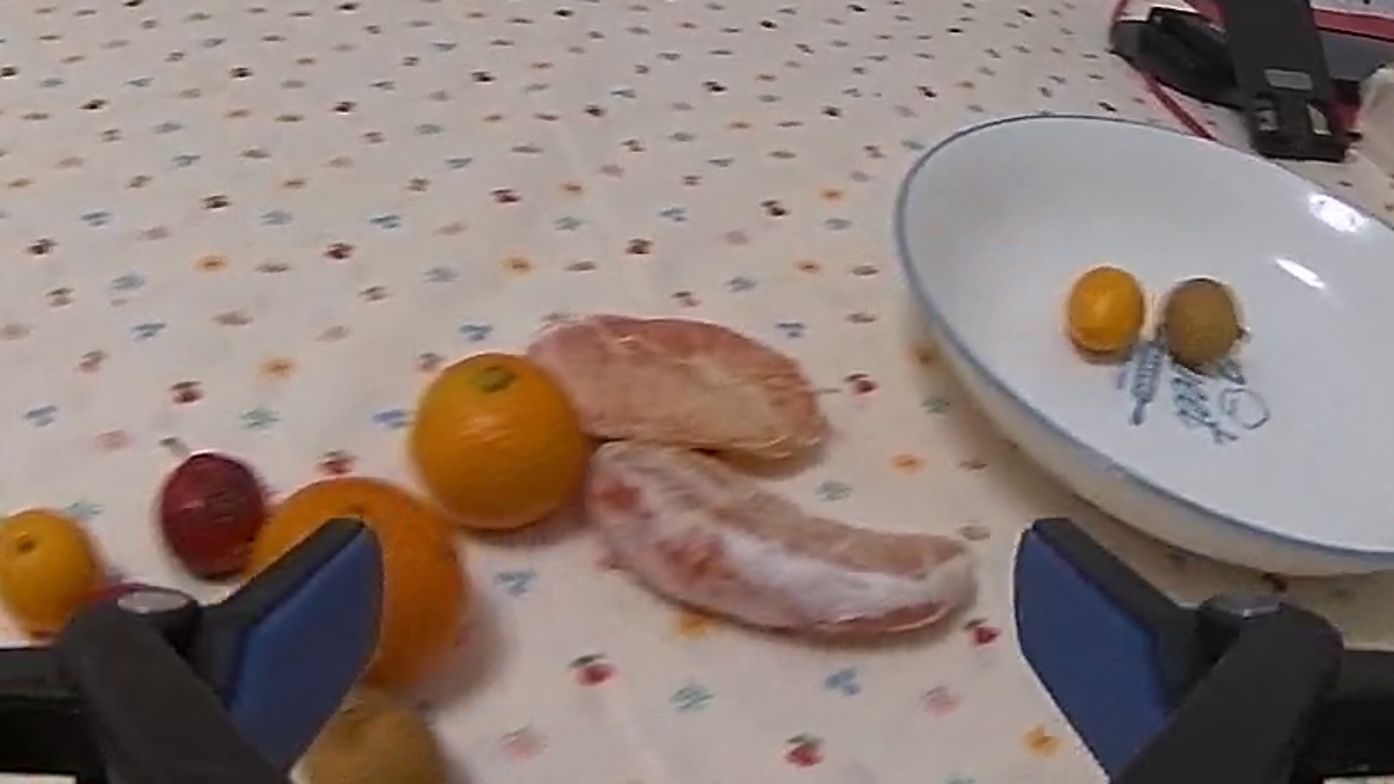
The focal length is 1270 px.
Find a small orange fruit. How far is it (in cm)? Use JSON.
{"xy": [495, 442], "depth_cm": 26.4}
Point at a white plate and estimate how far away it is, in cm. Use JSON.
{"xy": [1376, 426], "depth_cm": 35.2}
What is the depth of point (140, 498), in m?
0.26
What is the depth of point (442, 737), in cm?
22.9
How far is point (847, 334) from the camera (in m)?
0.36
